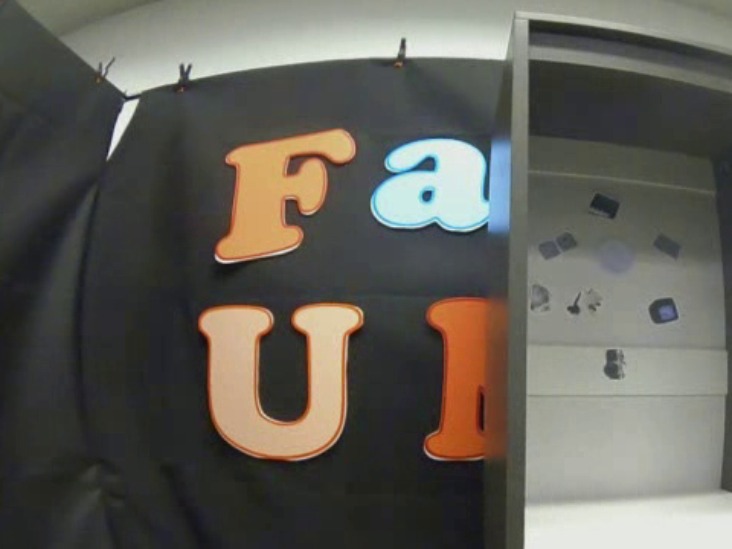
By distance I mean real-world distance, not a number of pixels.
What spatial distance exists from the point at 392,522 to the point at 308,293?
0.482 m

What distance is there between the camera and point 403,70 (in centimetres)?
103.8

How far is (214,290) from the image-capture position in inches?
36.36

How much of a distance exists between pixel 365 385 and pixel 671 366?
498mm

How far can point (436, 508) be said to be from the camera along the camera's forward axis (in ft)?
2.396

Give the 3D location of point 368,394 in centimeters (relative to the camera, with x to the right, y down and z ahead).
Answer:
(0.0, 22.7, 80.6)

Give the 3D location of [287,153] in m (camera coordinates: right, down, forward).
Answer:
(-0.173, -0.287, 0.988)

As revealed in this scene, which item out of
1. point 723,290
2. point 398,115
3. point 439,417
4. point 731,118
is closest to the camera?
point 731,118

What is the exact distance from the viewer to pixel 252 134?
1.024 m

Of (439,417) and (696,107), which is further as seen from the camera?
(439,417)

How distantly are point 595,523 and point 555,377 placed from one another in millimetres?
239

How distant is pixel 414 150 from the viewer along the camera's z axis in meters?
0.952

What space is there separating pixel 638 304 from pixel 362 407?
489 mm

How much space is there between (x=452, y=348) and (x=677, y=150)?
1.746 ft

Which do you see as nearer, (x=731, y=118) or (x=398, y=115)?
(x=731, y=118)

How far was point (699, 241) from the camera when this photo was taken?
0.635 m

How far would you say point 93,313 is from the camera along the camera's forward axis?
94.3 cm

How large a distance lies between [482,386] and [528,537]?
14.27 inches

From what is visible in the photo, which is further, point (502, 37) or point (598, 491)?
point (502, 37)

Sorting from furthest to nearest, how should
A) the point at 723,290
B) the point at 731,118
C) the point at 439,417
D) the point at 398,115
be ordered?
the point at 398,115 > the point at 439,417 > the point at 723,290 > the point at 731,118

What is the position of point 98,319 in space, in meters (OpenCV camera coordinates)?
(-0.584, 0.068, 0.940)

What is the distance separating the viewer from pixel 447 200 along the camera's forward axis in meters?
0.903

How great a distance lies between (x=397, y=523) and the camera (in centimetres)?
73.9
